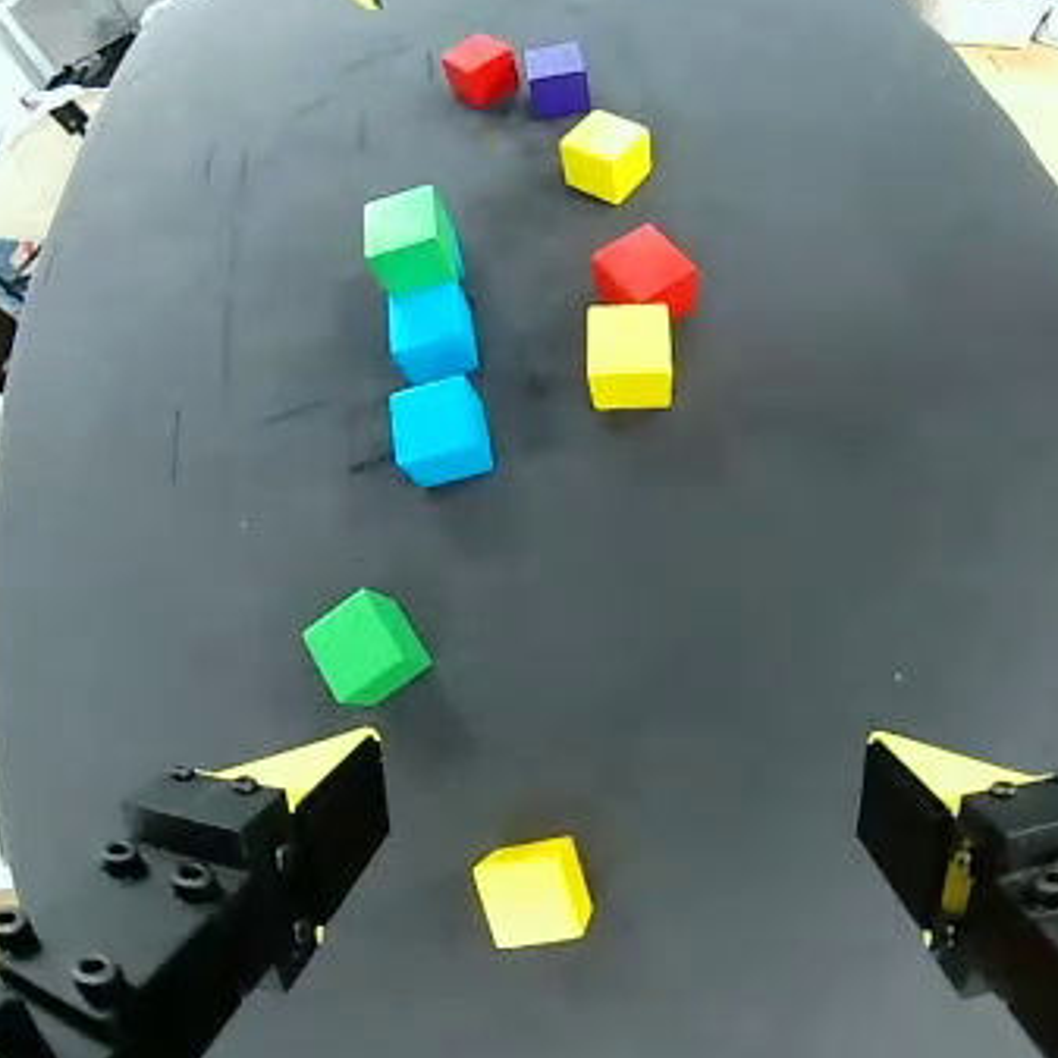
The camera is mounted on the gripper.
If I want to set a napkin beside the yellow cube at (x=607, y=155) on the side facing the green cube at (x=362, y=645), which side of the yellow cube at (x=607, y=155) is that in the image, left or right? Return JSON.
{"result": "left"}

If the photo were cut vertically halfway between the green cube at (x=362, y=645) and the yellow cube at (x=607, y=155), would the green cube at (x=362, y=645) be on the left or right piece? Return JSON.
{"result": "left"}

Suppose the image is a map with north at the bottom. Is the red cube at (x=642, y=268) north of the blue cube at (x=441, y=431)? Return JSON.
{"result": "no"}

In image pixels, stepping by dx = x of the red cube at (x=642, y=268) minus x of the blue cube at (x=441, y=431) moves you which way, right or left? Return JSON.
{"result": "right"}

